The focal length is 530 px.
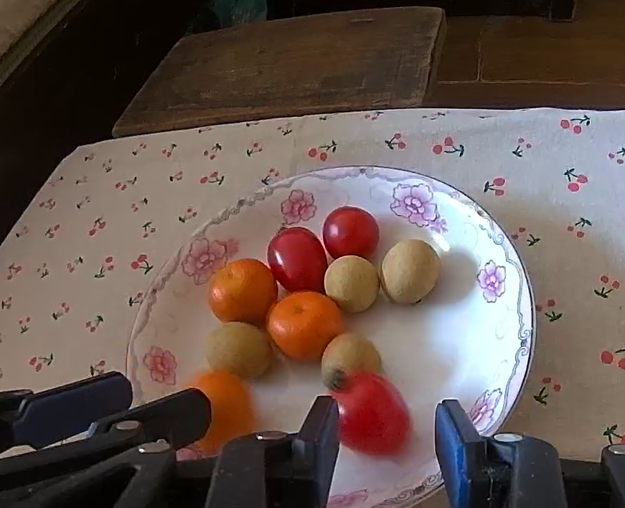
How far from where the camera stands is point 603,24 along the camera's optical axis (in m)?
0.770

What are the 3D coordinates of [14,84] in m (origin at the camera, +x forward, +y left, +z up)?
(0.445, 0.294, 0.166)

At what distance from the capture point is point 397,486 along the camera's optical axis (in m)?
0.186

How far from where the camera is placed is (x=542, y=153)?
0.959 feet

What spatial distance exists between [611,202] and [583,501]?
0.225m

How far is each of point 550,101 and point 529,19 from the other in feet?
0.786

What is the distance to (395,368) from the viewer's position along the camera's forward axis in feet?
0.758

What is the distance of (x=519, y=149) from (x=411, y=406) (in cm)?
17.3

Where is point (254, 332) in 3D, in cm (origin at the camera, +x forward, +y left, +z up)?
(24.1, 2.7, -3.5)

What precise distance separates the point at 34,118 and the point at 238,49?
0.710 ft

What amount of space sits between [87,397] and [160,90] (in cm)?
35.3

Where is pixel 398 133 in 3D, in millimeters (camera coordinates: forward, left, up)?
(329, -53, 76)

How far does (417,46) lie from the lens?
0.399m

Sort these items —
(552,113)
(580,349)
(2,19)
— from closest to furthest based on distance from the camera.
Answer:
(580,349), (552,113), (2,19)

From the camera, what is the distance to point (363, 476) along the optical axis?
0.201 m

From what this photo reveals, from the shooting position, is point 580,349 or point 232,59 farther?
point 232,59

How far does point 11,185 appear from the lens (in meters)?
0.451

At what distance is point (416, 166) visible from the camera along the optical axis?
0.315 metres

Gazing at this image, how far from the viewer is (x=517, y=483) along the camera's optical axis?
7.5 cm

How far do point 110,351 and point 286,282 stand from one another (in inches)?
4.69

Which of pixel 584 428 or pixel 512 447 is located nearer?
pixel 512 447

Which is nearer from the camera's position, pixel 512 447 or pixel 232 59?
pixel 512 447

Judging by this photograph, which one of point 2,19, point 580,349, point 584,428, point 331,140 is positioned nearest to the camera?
point 584,428
